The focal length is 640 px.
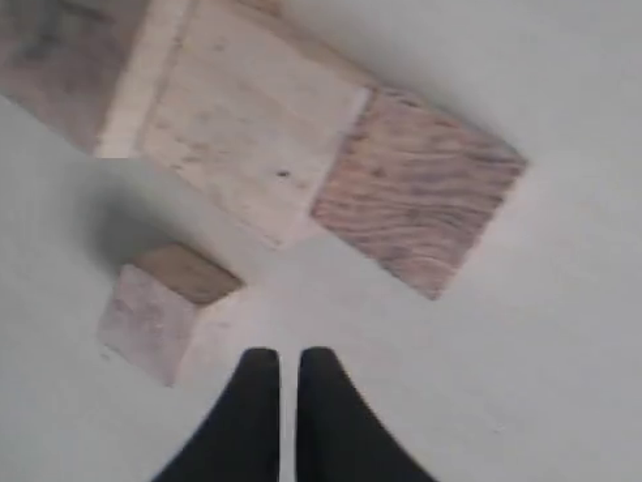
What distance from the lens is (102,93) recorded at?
0.632ft

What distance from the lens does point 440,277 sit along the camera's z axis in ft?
0.64

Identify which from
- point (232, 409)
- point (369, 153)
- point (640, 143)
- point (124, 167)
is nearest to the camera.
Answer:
point (232, 409)

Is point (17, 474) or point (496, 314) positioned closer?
point (496, 314)

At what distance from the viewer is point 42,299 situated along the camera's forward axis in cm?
32.0

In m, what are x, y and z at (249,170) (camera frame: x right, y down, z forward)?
(-0.023, -0.022, 0.203)

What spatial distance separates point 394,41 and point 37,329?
227 millimetres

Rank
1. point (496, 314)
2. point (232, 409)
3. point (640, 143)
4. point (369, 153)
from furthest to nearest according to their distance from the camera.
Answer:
1. point (496, 314)
2. point (640, 143)
3. point (369, 153)
4. point (232, 409)

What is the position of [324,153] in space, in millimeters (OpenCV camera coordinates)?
(1, -27, 194)

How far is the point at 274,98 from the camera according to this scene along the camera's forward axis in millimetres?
195

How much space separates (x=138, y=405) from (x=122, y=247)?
78mm

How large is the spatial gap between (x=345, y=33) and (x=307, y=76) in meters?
0.06

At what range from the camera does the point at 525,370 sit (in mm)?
247

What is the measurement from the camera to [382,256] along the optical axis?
200 mm

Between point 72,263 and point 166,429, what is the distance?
0.09 m

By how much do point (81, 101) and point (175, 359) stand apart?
0.351 ft

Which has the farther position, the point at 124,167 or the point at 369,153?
the point at 124,167

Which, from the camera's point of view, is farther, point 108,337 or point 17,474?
point 17,474

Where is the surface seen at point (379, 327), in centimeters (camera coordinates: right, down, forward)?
(2.3, 3.5, 26.3)

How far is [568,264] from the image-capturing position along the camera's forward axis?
0.771ft

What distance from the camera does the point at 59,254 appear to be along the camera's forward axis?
1.020 feet

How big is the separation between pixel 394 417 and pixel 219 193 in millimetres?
122

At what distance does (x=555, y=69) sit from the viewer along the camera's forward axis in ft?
0.73
